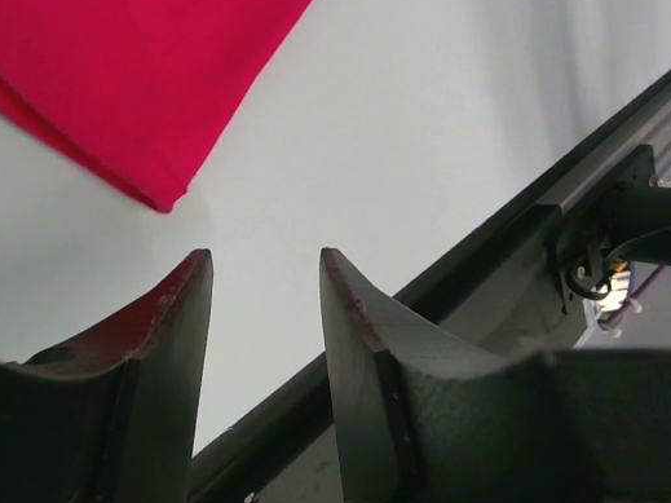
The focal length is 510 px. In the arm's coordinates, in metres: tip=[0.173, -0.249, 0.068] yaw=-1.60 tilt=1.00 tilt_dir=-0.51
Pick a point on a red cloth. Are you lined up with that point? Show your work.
Red cloth: at (123, 13)
Where the gripper would land if lowered straight down: (171, 236)
Offset right in the image: about -0.019 m
Offset up in the image: about 0.082 m
Image right, in the arm's axes = (cos(yaw), sin(yaw)) = (cos(-1.60), sin(-1.60)) = (-0.029, -1.000)
Image up, in the arm's axes = (-sin(yaw), cos(yaw)) = (1.000, -0.029)
Move = offset right * image right + offset up * image up = -0.019 * (-0.029, -1.000) + 0.082 * (1.000, -0.029) = (0.083, 0.017) m
Target = tip + move = (0.173, -0.249) + (0.083, 0.017) = (0.256, -0.232) m
Length of the move = sqrt(0.083^2 + 0.017^2) = 0.085 m
Lined up (within 0.02 m)? 0.085 >= 0.02, so no
